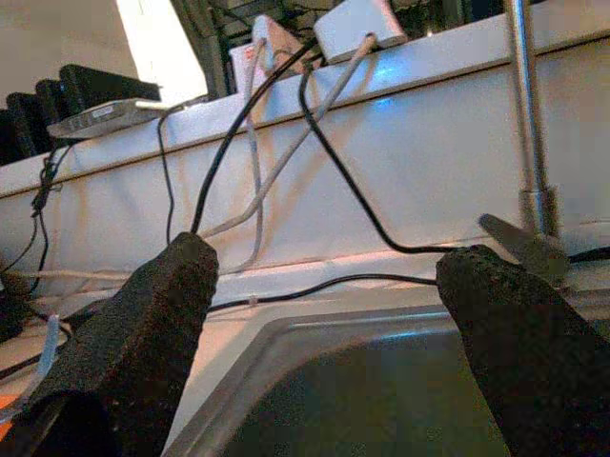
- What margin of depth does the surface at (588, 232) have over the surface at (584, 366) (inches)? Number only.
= 11.7
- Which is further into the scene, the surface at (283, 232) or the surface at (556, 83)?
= surface at (283, 232)
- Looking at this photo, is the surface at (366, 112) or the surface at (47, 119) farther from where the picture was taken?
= surface at (47, 119)
